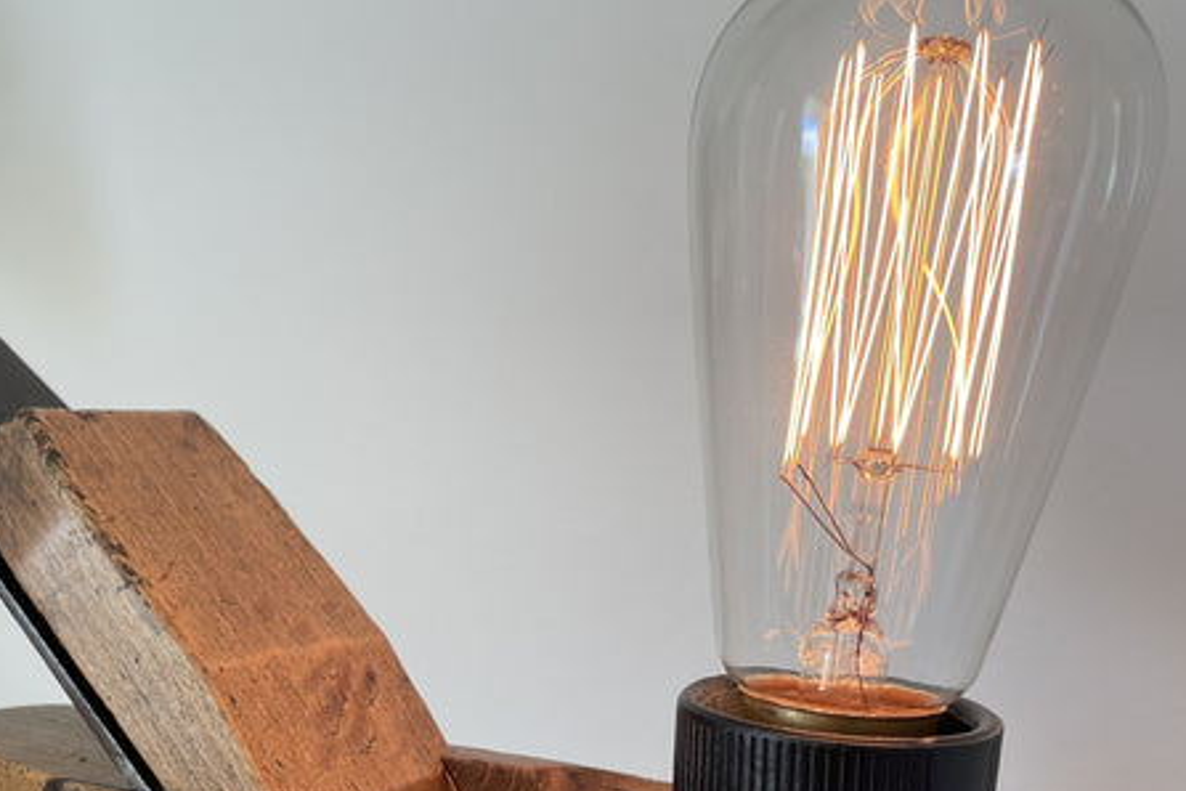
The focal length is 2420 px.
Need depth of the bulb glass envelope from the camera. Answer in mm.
347 mm
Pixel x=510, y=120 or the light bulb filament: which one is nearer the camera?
the light bulb filament
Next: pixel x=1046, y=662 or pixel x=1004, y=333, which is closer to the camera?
pixel x=1004, y=333
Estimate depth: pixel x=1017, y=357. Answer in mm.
344 mm
